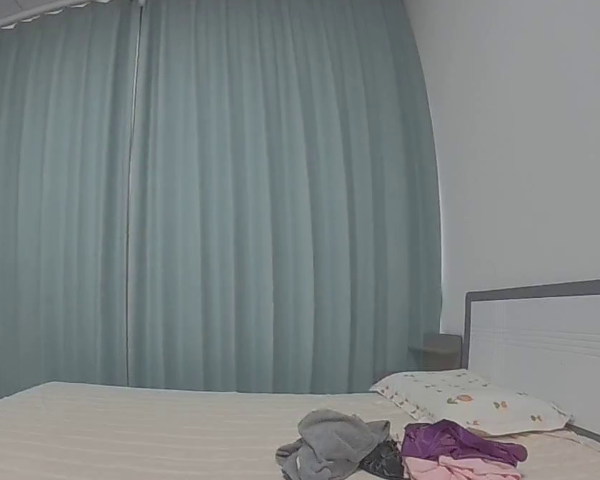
What's the additional depth of point 210,3 compared with point 57,196?
(A) 0.3 feet
(B) 0.6 feet
(C) 1.2 feet
(D) 0.2 feet
(C)
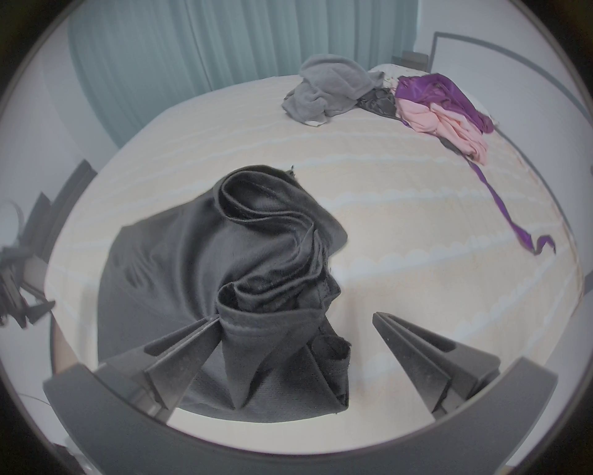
What's the additional depth of point 358,105 compared with point 297,180?
(A) 0.8 feet
(B) 0.2 feet
(C) 1.7 feet
(D) 0.4 feet
(D)
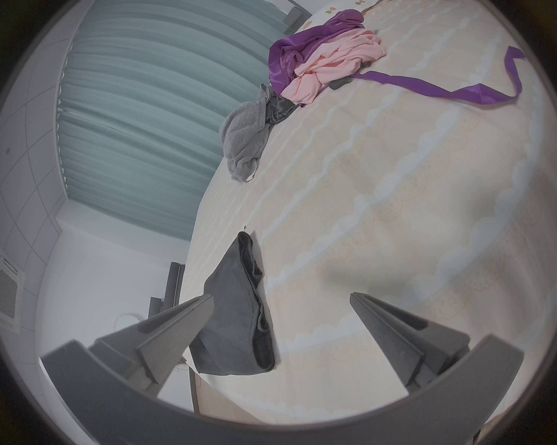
What's the additional depth of point 242,244 compared with point 303,229?
(A) 0.4 feet
(B) 0.2 feet
(C) 0.1 feet
(B)
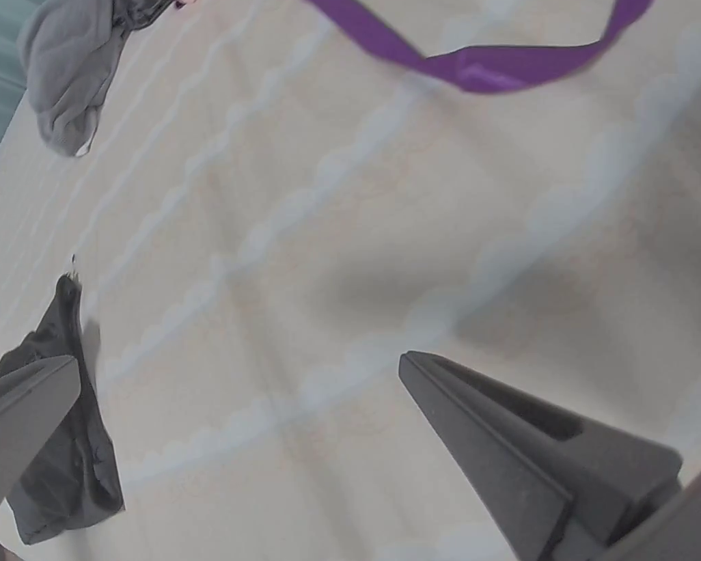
What's the additional depth of point 158,464 compared with point 436,380?
(A) 0.7 feet
(B) 0.5 feet
(C) 0.3 feet
(D) 1.1 feet
(C)
